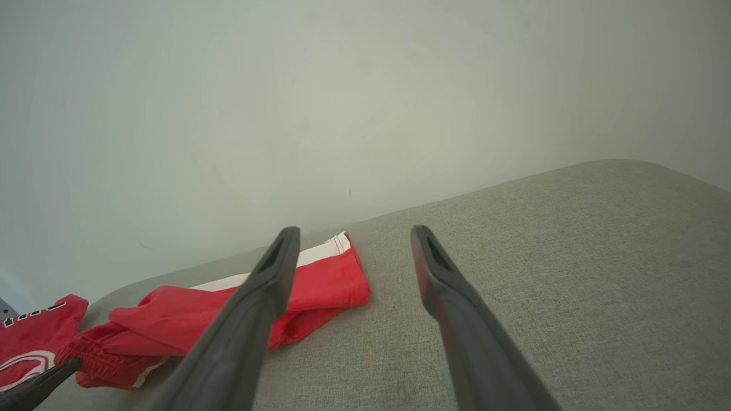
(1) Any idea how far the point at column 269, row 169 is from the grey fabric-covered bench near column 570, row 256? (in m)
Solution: It's about 0.517 m.
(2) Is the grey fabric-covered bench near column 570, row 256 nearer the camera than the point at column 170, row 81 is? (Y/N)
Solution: Y
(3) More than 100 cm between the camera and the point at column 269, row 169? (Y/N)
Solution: N
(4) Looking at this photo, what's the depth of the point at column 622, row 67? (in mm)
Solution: Around 439 mm.
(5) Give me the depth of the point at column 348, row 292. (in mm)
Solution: The depth is 263 mm.
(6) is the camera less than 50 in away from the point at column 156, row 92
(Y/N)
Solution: Y
